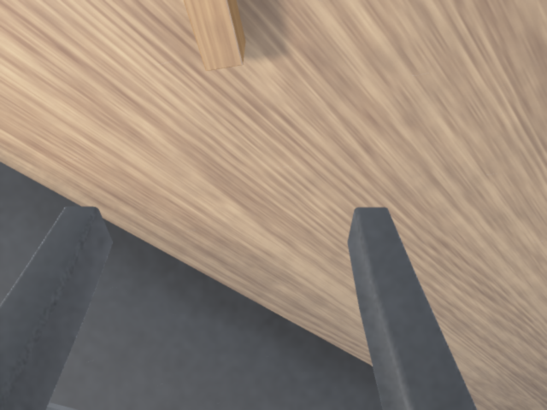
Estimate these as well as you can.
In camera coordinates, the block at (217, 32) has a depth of 12.7 inches.
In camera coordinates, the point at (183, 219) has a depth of 22.0 inches.
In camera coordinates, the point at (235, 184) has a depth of 20.1 inches.
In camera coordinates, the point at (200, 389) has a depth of 30.0 inches.
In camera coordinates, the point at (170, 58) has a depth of 15.3 inches.
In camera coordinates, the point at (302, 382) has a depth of 39.2 inches.
